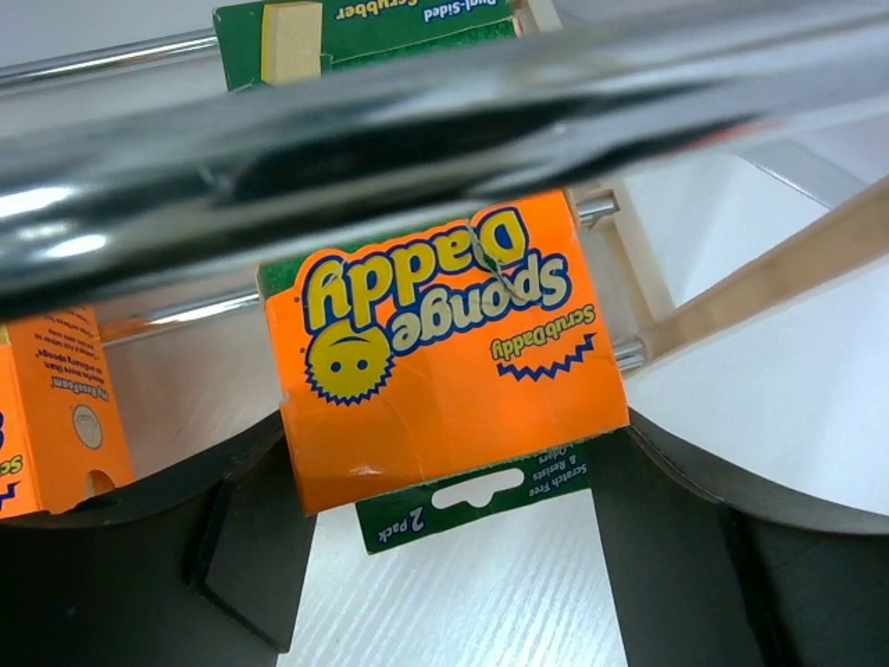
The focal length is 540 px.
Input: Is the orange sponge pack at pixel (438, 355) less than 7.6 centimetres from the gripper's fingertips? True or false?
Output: true
